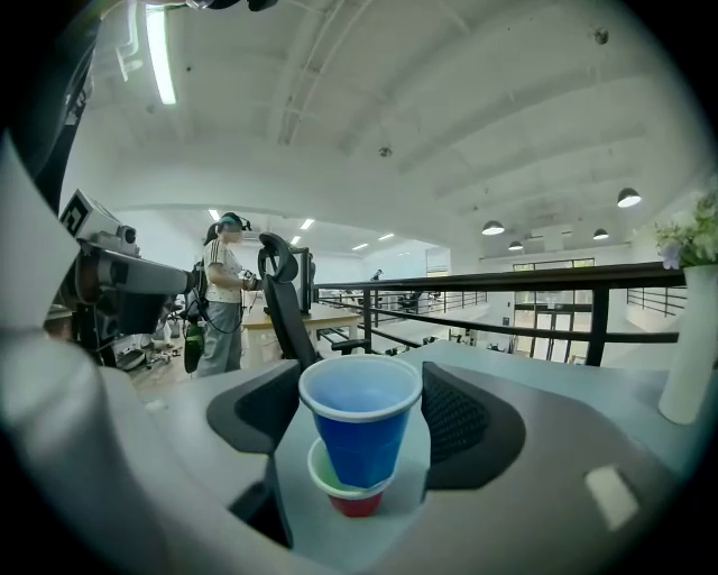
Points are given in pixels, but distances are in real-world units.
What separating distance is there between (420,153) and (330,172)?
1.861 m

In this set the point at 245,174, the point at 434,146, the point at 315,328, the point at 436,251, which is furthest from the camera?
the point at 436,251

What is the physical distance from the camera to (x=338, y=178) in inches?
114.37

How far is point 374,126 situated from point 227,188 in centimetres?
256.7

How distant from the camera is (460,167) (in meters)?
3.074

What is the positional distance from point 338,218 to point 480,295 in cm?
631.9

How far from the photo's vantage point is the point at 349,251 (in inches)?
239.59

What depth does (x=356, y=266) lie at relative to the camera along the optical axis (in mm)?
6176

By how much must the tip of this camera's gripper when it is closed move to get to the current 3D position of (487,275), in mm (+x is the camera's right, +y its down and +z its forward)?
(552, -78, 518)

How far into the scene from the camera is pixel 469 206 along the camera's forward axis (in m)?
4.222

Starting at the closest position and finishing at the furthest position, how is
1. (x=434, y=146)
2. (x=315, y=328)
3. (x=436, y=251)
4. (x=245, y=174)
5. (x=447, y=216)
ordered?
(x=315, y=328), (x=245, y=174), (x=434, y=146), (x=447, y=216), (x=436, y=251)

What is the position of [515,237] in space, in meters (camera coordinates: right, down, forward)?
(5.410, -1.533, 4.568)

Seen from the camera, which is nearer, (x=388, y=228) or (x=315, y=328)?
(x=315, y=328)

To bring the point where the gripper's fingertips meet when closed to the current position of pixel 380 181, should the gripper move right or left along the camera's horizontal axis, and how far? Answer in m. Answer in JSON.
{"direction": "right", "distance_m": 0.467}

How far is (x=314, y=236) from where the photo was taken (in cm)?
581.4

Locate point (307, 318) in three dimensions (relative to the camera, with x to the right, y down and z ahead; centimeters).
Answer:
(-35.6, 25.3, 112.6)

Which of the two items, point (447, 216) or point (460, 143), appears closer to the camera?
point (460, 143)

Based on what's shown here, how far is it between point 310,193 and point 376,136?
158.9 centimetres

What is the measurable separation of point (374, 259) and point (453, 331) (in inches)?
192.22

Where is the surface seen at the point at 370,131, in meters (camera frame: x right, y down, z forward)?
(0.193, -2.597, 2.379)

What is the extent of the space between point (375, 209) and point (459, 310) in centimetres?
408.6

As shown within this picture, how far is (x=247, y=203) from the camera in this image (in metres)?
2.208

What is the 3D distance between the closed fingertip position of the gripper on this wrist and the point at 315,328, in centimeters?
106.3

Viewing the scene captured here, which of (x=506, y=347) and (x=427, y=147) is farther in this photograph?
(x=506, y=347)

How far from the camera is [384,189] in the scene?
3.419 metres

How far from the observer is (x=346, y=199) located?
3041 millimetres

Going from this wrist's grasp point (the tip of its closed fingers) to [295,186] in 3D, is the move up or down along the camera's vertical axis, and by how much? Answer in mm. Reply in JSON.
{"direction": "up", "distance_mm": 1655}
